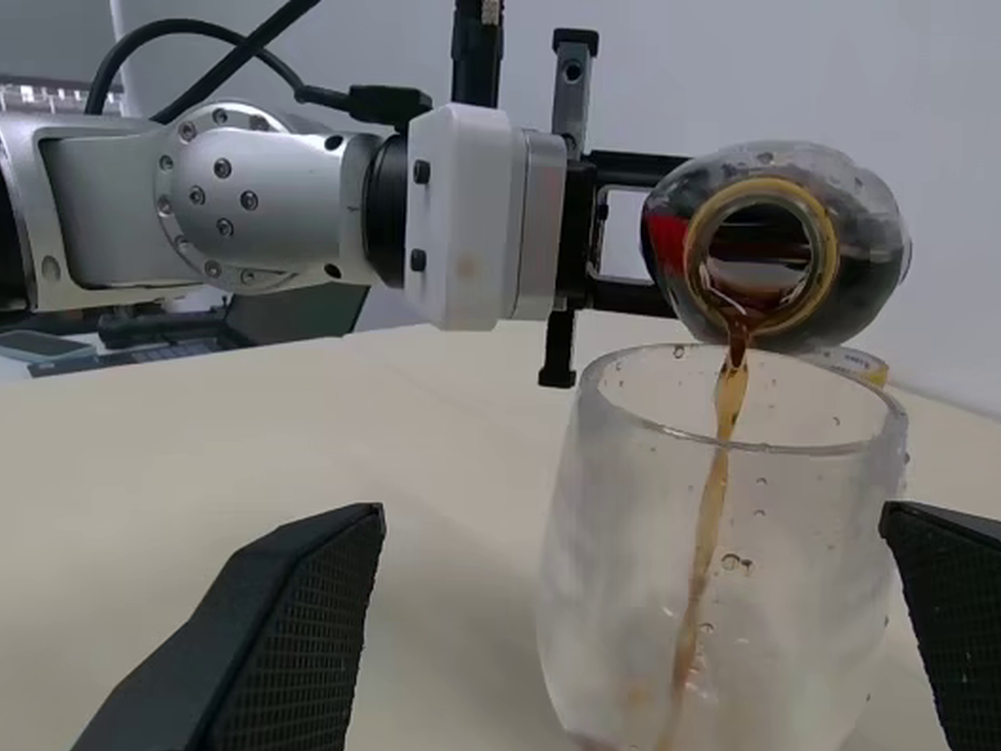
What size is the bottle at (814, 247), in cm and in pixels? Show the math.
Real size ≈ 5.9 cm
Opposite edges: (643, 247), (910, 247)
Apparent size = 910 - 643 = 267 px
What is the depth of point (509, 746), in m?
0.27
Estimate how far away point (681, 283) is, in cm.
16.7
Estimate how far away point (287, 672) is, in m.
0.07
